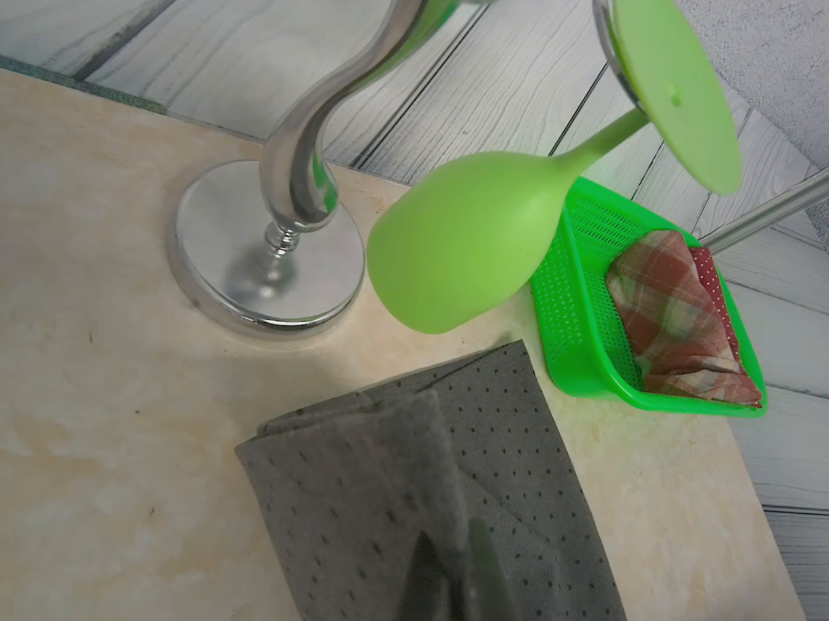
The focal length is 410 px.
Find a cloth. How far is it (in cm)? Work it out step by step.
Location: (684, 354)
Opposite edges: (645, 235), (706, 399)
Size in pixels = sqrt((706 - 645)^2 + (399 - 235)^2) = 175 px
Real size ≈ 21.2 cm
Depth = focal length * real size / size in pixels = 410 * 21.2 / 175 = 49.7 cm
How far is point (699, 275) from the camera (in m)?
0.591
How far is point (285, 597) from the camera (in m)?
0.255
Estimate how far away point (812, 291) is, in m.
0.658
